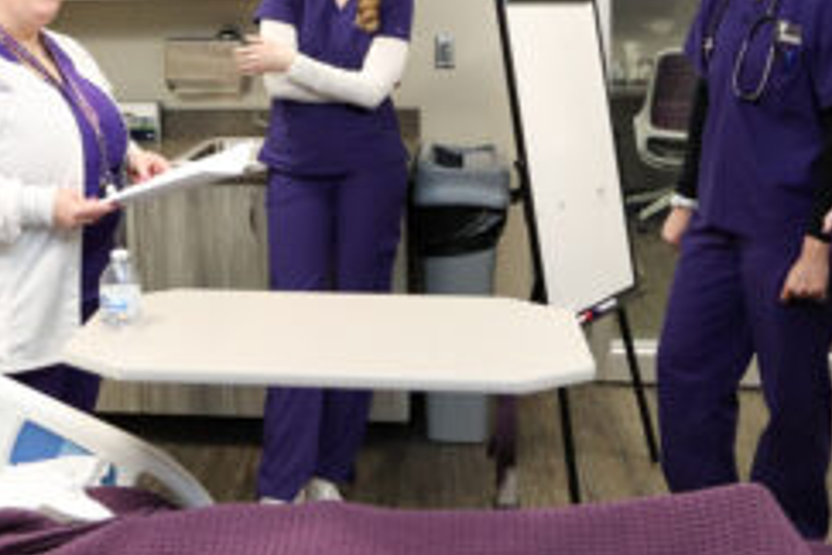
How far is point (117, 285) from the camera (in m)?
2.018
